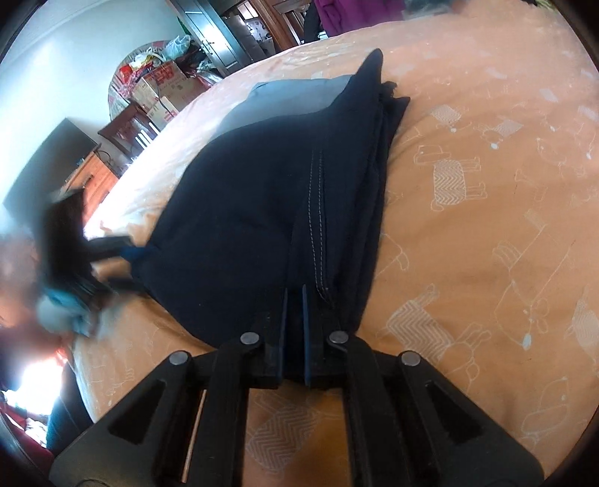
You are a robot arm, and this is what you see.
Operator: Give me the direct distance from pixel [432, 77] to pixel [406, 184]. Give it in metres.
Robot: 0.204 m.
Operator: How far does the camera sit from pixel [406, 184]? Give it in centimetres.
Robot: 12.7 cm.
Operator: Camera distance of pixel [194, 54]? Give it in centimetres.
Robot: 155.1 cm.
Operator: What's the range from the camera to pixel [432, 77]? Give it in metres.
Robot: 0.192 m.
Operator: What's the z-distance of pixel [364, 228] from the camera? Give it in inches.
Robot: 4.5 in.
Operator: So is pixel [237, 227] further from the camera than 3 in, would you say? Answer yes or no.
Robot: Yes.
